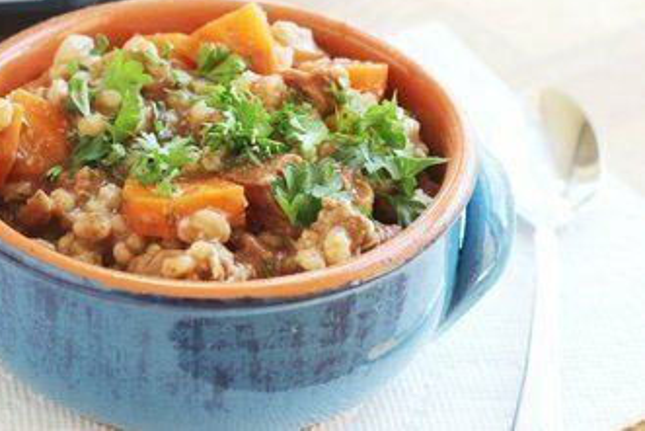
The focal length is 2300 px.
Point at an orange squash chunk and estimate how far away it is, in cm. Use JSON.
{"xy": [178, 205], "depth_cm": 55.2}
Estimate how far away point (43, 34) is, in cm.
61.9
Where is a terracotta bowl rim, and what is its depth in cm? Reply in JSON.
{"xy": [170, 287], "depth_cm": 52.7}
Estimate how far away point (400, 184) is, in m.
0.576
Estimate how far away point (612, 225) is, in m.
0.671
